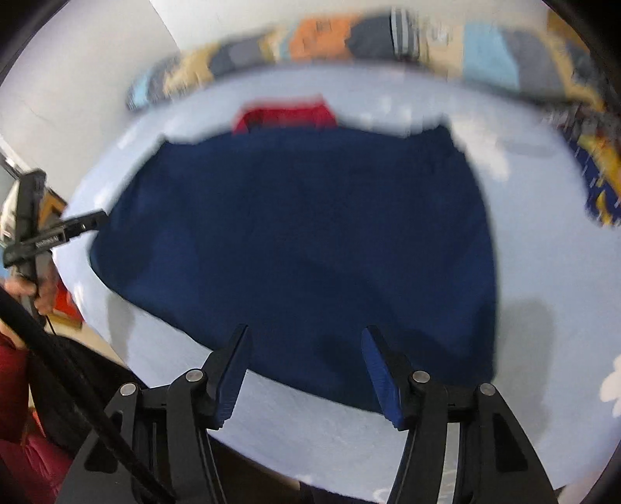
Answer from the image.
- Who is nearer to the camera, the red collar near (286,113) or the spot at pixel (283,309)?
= spot at pixel (283,309)
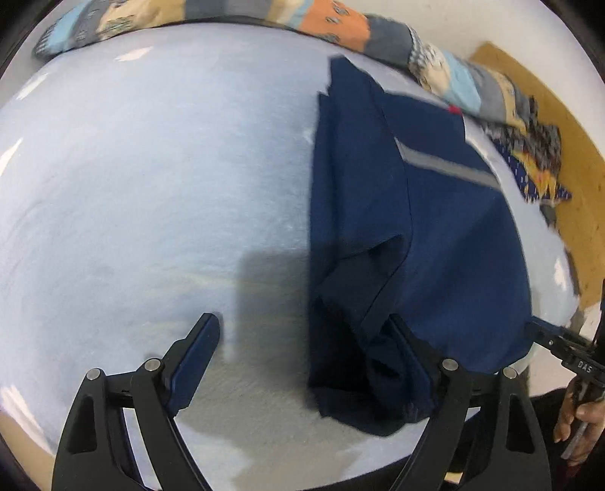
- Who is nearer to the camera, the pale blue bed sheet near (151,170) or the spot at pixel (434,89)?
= pale blue bed sheet near (151,170)
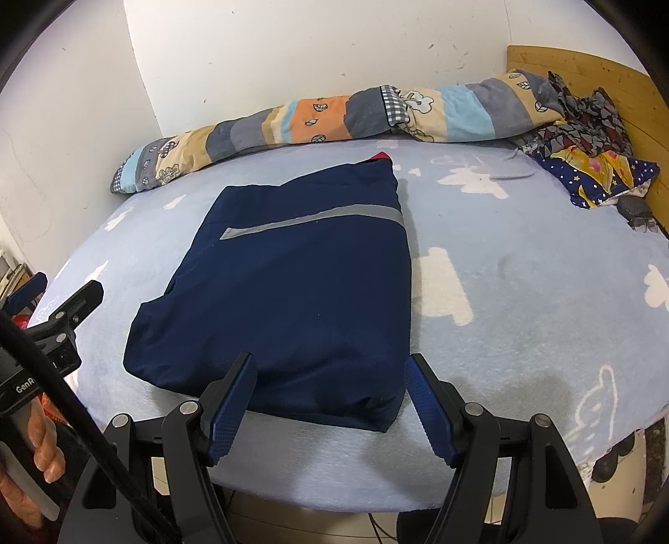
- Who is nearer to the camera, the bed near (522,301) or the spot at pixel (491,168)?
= bed near (522,301)
